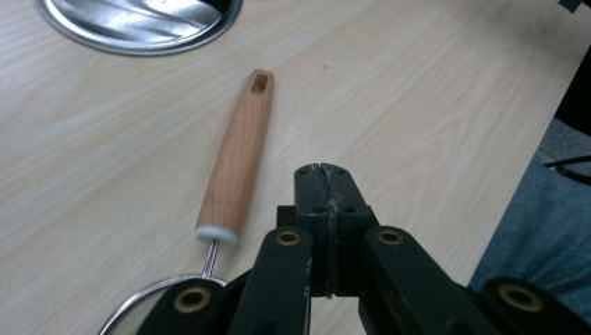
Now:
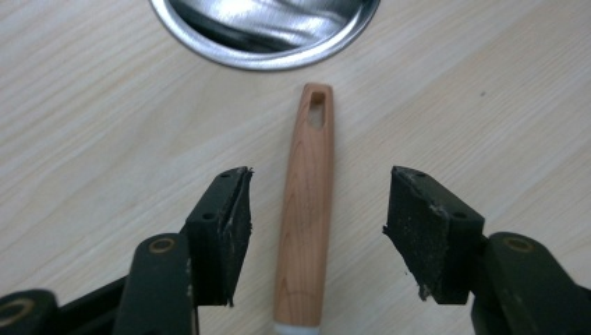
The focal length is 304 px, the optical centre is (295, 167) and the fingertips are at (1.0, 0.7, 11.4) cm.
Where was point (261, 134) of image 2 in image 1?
[145, 103]
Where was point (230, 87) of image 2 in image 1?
[116, 69]
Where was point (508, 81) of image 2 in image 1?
[341, 58]
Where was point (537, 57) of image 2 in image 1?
[358, 44]
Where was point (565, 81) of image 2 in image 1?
[380, 57]
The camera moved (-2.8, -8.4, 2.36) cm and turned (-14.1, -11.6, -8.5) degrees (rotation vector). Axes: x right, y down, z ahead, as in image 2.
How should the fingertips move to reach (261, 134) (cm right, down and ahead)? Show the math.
Match in image 1: (145, 103)
Lens distortion: small
With the camera's turn undone = (145, 103) rotated by (14.1, 11.6, 8.5) degrees = (222, 9)
Disparity in y = 9 − 134 = -125 px
Pixels from centre = 9 − 167 = -158 px
Depth = (focal length × move down − pixels from centre × move ahead) / disparity = (304 × (-8.4) − (-158) × 2.36) / (-125) = (-2553.6 − (-372.88)) / (-125) = -2180.72 / (-125) = 17.4 cm
Right of the camera = (x − centre x) × depth / focal length = (261 − 295) × 17.4 / 304 = -1.9 cm
Down from the camera = (y − centre y) × depth / focal length = (134 − 167) × 17.4 / 304 = -1.9 cm
From the fingertips = (right, down, depth) − fingertips = (-1.9, -1.9, 17.4) − (1.0, 0.7, 11.4) = (-2.9, -2.6, 6.0) cm
Between the fingers? no
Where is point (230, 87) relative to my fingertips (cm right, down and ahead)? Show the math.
Match in image 1: (116, 69)
Lens distortion: small
With the camera's turn undone = (116, 69) rotated by (14.1, 11.6, 8.5) degrees = (197, -31)
Disparity in y = -31 − 87 = -118 px
Pixels from centre = -31 − 167 = -198 px
Depth = (focal length × move down − pixels from centre × move ahead) / disparity = (304 × (-8.4) − (-198) × 2.36) / (-118) = (-2553.6 − (-467.28)) / (-118) = -2086.32 / (-118) = 17.7 cm
Right of the camera = (x − centre x) × depth / focal length = (230 − 295) × 17.7 / 304 = -3.8 cm
Down from the camera = (y − centre y) × depth / focal length = (87 − 167) × 17.7 / 304 = -4.7 cm
From the fingertips = (right, down, depth) − fingertips = (-3.8, -4.7, 17.7) − (1.0, 0.7, 11.4) = (-4.8, -5.4, 6.3) cm
Between the fingers? no
